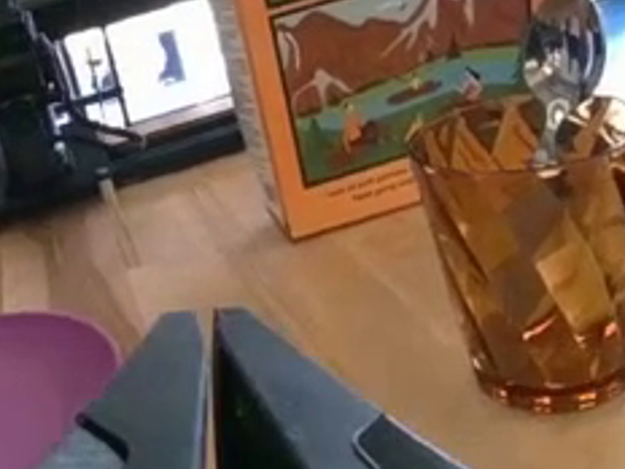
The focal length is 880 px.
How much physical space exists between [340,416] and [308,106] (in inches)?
19.21

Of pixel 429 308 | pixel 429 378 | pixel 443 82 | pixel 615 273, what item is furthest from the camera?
pixel 443 82

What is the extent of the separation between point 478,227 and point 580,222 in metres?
0.035

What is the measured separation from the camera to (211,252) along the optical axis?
595 mm

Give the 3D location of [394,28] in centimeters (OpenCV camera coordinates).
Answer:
(4.8, -12.7, 55.5)

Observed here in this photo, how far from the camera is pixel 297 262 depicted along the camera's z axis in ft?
1.822

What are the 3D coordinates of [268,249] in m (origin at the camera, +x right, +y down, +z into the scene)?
(-0.031, 0.009, 0.579)

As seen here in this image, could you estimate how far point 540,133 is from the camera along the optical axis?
1.316 feet

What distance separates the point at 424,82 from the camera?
57.4 cm

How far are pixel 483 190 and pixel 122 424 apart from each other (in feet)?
0.935

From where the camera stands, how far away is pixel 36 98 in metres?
0.708

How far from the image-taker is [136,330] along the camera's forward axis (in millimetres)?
509

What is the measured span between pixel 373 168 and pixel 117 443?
52.1 cm

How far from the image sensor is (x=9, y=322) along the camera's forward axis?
18.99 inches

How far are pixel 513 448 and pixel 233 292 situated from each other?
0.212m

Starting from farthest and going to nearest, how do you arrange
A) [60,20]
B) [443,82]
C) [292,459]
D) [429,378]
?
[60,20] → [443,82] → [429,378] → [292,459]

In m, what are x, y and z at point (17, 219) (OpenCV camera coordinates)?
(-0.253, -0.012, 0.721)

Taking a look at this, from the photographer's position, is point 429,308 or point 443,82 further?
point 443,82

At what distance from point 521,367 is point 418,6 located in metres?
0.259

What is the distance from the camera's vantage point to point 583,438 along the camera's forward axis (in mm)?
372

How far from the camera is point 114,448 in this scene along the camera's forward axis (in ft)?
0.222

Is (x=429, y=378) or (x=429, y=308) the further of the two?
(x=429, y=308)
